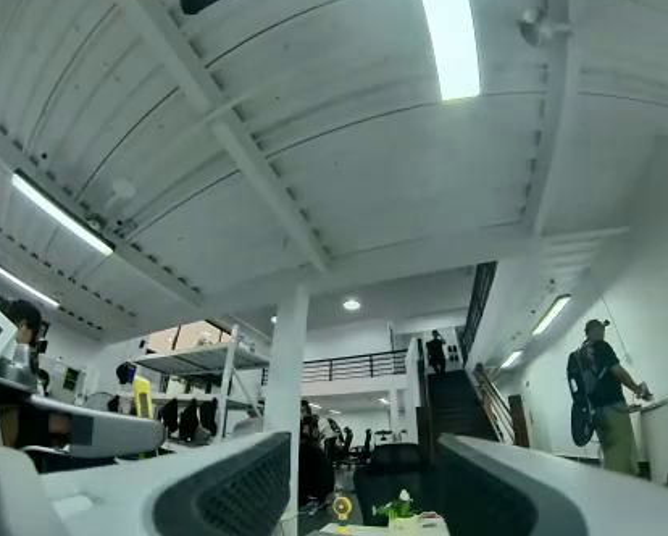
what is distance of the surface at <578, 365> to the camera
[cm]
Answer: Around 148.8 cm.
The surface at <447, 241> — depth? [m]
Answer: 2.178 m or so.
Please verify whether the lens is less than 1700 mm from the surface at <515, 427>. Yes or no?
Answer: no
